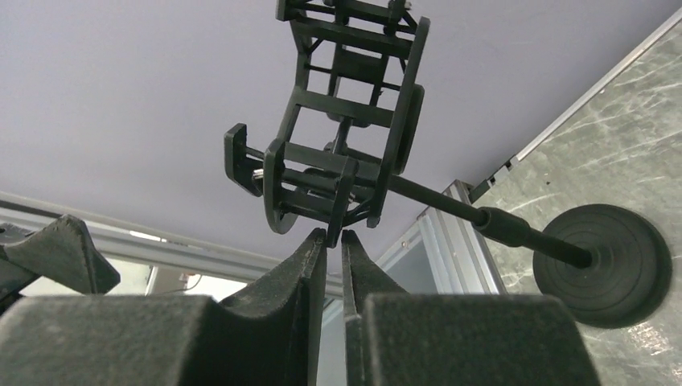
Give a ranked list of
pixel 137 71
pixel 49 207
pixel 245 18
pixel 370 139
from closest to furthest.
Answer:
pixel 245 18
pixel 137 71
pixel 370 139
pixel 49 207

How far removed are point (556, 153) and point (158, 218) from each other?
55.7 cm

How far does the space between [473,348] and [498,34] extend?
1.318 ft

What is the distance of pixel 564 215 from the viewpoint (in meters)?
0.343

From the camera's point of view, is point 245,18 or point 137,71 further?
point 137,71

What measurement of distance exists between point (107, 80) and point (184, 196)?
188mm

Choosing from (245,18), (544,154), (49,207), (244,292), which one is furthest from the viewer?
(49,207)

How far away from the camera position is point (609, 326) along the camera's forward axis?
0.955 ft

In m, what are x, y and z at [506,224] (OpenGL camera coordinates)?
(0.122, -0.026, -0.268)

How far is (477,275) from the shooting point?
1.414 feet

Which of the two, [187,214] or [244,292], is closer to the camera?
[244,292]

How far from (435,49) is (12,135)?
0.517m

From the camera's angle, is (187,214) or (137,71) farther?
(187,214)

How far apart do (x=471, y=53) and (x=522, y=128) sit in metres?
0.136

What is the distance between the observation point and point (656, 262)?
27.1cm

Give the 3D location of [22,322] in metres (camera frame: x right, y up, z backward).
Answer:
(-0.031, -0.012, -0.033)

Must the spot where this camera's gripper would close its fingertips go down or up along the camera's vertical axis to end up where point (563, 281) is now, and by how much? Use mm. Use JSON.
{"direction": "down", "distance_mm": 66}

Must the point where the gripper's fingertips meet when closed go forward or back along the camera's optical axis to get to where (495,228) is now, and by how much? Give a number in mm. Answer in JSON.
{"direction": "forward", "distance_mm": 117}

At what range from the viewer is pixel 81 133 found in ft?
1.402

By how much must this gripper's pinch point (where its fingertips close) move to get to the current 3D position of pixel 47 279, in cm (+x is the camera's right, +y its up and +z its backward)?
(-21.0, -4.5, -10.0)

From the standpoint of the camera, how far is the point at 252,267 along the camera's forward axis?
0.595 meters

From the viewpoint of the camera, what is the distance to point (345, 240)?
0.125m

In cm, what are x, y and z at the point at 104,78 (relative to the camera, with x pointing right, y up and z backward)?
(-26.4, 12.3, -37.5)

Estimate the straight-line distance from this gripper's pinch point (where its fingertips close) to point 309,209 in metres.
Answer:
0.023

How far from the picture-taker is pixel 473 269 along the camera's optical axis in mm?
441

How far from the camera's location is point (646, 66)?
330mm

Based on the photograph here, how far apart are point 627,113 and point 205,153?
18.64 inches
